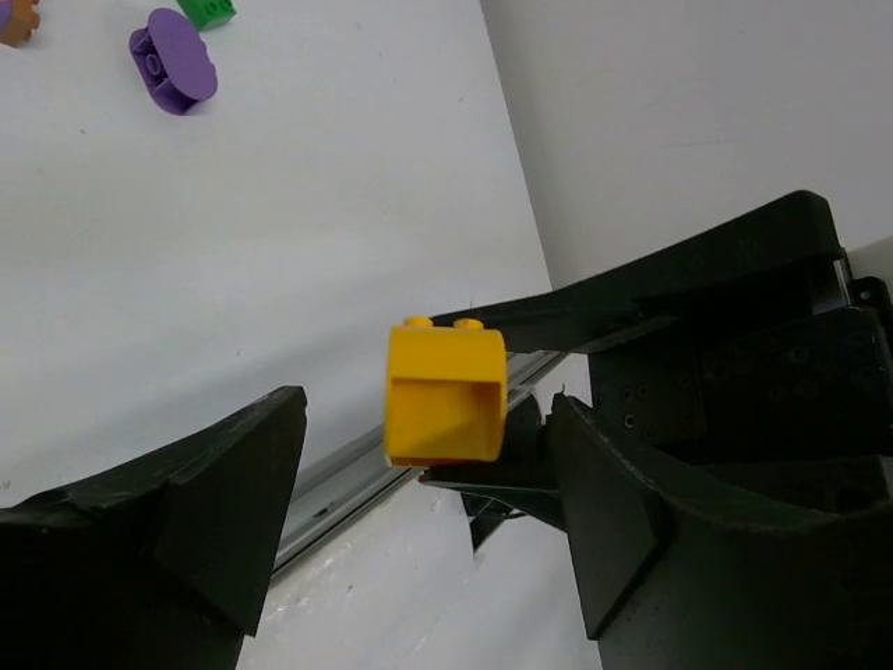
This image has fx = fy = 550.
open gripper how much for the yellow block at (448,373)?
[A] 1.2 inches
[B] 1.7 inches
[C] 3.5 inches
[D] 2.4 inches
A
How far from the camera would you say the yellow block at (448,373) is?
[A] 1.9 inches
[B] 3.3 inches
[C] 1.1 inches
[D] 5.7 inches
D
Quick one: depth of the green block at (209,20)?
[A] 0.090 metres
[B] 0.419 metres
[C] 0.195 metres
B
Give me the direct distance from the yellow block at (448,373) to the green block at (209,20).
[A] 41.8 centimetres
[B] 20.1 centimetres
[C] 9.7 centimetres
A
